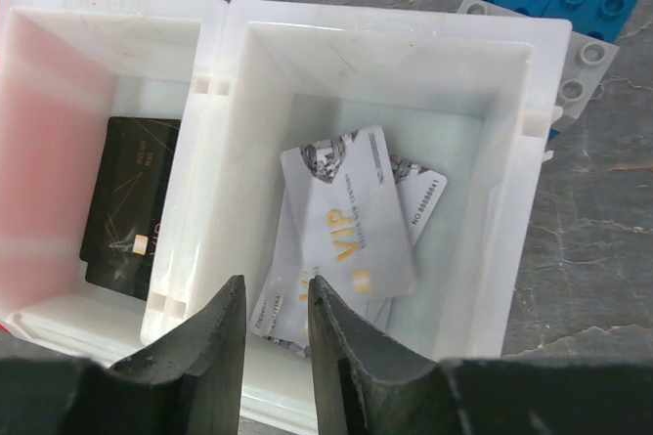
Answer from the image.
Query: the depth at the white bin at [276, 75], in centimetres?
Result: 19.5 cm or so.
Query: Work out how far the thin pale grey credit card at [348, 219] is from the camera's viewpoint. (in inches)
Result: Close to 8.8 in.
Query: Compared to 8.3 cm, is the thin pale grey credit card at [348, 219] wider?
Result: no
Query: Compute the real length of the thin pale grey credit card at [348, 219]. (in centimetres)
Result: Approximately 8.6 cm.
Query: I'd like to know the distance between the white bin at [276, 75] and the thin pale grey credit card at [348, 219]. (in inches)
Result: roughly 3.2 in
